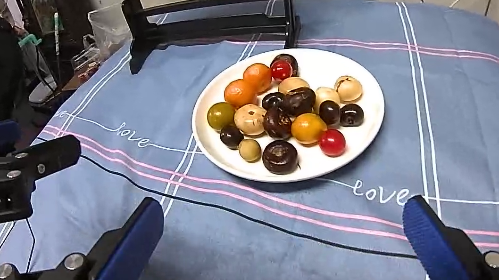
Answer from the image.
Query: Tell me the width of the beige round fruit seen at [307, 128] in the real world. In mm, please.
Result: 39
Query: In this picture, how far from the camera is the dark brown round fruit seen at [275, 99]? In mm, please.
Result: 380
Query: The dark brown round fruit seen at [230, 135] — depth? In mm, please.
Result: 357
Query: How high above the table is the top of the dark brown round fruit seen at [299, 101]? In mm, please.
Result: 51
